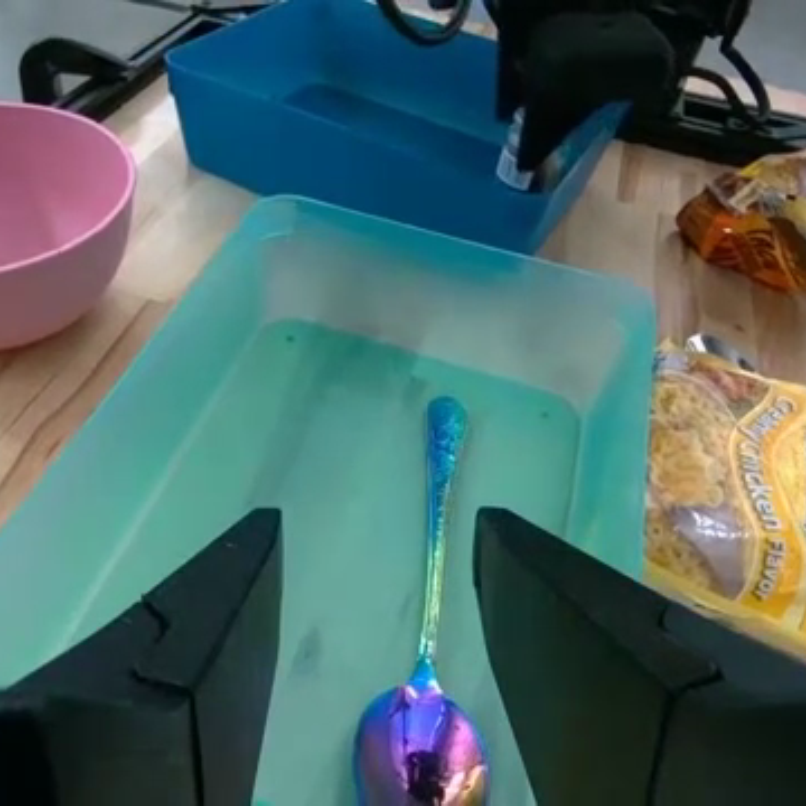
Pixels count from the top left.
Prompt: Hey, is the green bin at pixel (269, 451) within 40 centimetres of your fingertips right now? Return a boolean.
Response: True

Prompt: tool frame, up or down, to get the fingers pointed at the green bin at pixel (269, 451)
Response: Down

